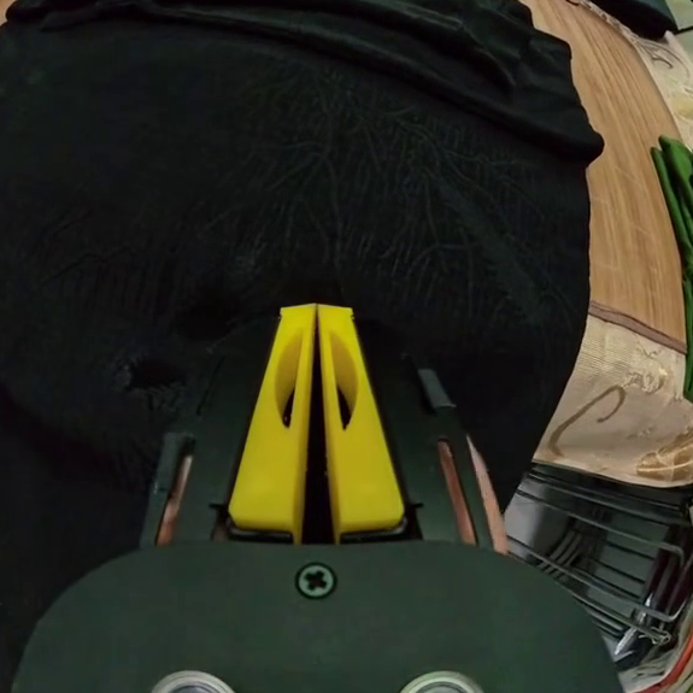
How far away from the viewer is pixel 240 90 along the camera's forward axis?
0.603ft

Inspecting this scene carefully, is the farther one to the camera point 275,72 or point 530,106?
point 530,106

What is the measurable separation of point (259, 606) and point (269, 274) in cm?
16.0

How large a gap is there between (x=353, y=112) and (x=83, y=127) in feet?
0.64

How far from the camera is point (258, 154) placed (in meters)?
0.18

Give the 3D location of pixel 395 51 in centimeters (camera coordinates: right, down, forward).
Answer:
(4.5, -23.8, 20.7)

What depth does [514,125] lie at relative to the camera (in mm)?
228

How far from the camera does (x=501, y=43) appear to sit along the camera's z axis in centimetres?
23.5

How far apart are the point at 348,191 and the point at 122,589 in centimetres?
20.6

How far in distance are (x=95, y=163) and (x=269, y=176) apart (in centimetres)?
12.0

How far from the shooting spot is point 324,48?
0.20 m

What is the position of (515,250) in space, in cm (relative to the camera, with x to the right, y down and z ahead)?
(11.7, -6.4, 20.9)

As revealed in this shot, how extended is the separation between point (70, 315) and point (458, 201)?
0.25 meters

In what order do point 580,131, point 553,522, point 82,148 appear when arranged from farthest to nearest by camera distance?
1. point 553,522
2. point 580,131
3. point 82,148

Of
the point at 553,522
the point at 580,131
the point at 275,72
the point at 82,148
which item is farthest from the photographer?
the point at 553,522

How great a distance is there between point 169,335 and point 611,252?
0.36 metres

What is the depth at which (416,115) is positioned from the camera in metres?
0.21

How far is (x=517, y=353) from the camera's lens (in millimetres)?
202

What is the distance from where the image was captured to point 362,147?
0.644 ft

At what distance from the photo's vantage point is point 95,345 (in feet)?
0.51

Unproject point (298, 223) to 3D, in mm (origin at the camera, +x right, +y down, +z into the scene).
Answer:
(-27, -70, 182)

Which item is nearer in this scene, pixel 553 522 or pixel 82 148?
pixel 82 148

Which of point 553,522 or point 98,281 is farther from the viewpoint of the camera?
point 553,522
